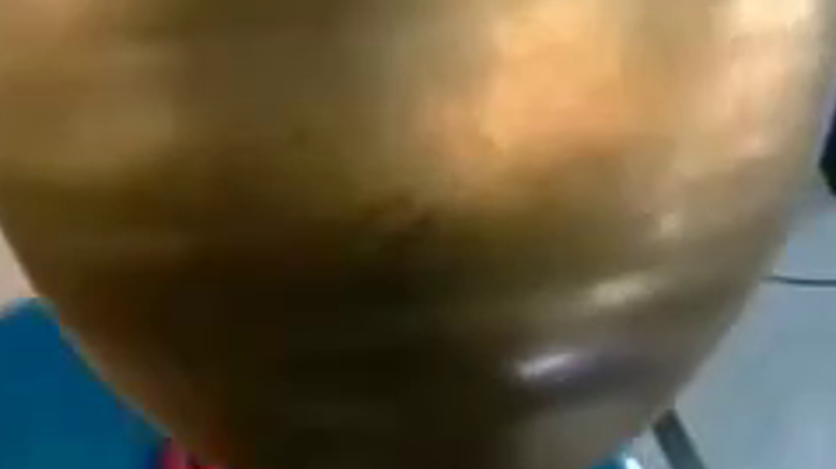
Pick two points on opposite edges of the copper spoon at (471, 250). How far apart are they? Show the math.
Physical size: about 4.8 cm
Endpoints: (15, 250), (774, 250)
Size in the image = 774 - 15 = 759 px
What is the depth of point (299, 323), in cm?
6.7
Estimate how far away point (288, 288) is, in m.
0.066
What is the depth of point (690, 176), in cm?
6.5
